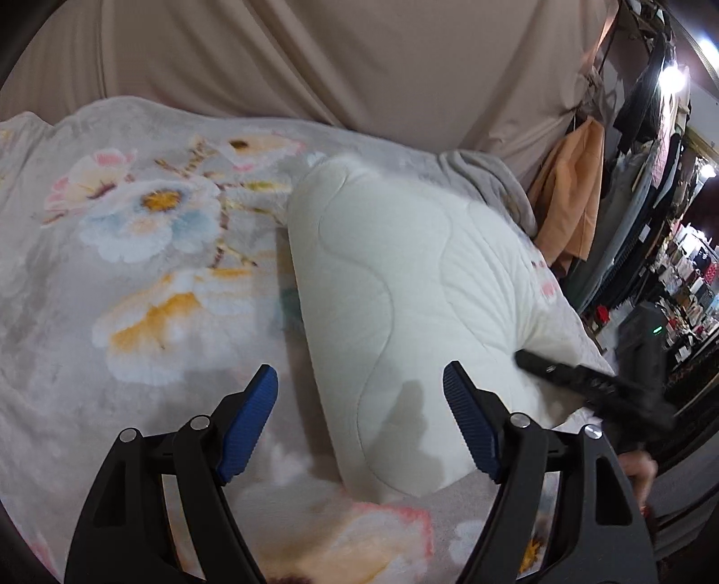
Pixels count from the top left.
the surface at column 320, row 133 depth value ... 54.7 centimetres.
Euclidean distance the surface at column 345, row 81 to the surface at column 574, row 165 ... 71.9 centimetres.
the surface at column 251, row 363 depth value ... 21.8 centimetres.
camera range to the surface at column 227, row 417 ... 7.3 centimetres.
